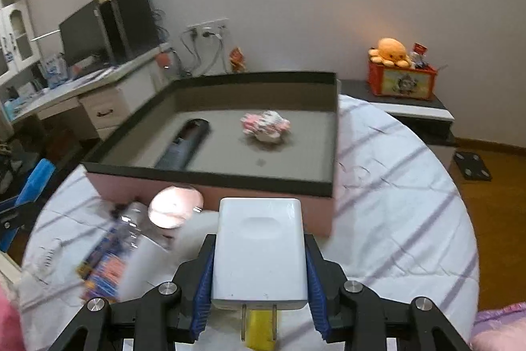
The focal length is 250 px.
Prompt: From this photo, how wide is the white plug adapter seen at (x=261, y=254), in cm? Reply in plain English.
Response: Around 3.8 centimetres across.

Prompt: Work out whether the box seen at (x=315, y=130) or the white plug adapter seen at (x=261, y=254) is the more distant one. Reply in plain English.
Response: The box is deeper.

